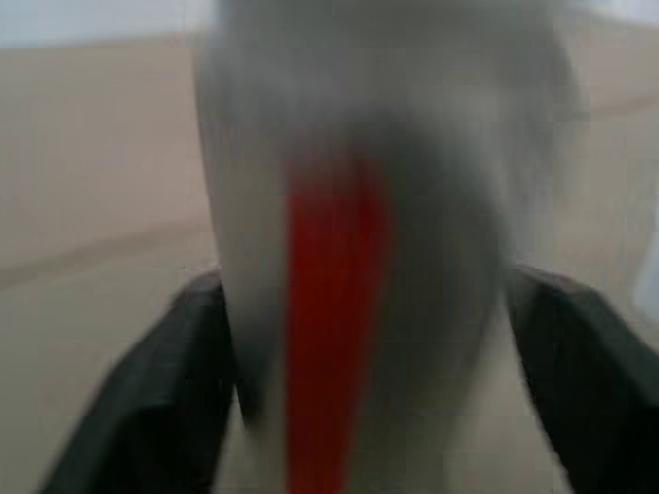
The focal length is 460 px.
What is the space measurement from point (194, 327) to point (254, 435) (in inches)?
0.97

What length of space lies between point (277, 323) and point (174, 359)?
0.051 ft

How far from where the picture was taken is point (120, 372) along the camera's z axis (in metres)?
0.06

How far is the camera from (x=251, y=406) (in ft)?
0.26

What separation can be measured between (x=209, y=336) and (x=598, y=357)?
0.195 feet

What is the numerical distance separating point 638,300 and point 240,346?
0.15 meters

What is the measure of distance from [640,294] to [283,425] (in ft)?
0.51

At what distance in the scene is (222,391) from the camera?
0.248ft

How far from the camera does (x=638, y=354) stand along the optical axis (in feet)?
0.21

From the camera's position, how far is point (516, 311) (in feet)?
0.28

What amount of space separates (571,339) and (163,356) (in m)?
0.06

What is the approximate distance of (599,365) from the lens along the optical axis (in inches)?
2.63

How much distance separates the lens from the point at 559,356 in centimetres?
7.6

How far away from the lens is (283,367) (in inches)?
2.71

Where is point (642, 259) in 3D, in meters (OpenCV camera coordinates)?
(0.128, 0.005, 0.183)

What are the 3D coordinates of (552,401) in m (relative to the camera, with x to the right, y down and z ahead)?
(0.039, 0.027, 0.077)

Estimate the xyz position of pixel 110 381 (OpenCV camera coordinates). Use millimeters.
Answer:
(-30, 19, 63)

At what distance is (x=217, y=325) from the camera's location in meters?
0.07
